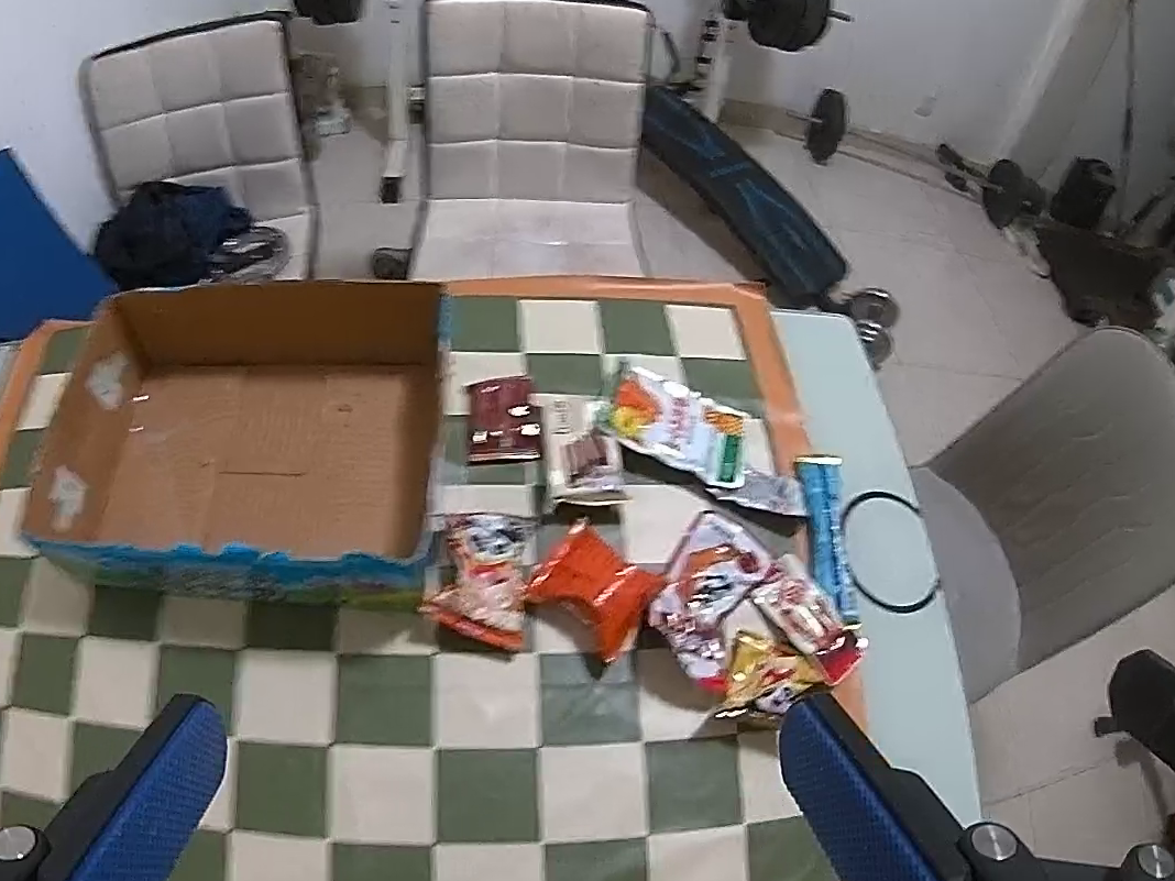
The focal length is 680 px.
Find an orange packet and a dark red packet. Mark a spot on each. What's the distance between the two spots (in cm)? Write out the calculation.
Orange packet: at (596, 580), depth: about 49.1 cm
Dark red packet: at (503, 418), depth: about 55.9 cm
Gap across the image: about 14.4 cm
Depth gap = 55.9 - 49.1 = 6.8 cm
Straight-line distance = sqrt(gap across the image^2 + depth gap^2) = sqrt(14.4^2 + 6.8^2) = 15.9 cm
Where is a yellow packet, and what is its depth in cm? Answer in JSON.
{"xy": [772, 673], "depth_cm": 45.4}
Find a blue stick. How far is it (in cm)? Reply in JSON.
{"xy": [827, 525], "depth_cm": 52.3}
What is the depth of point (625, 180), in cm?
108.5
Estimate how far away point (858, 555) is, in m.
0.52
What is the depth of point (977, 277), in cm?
178.7
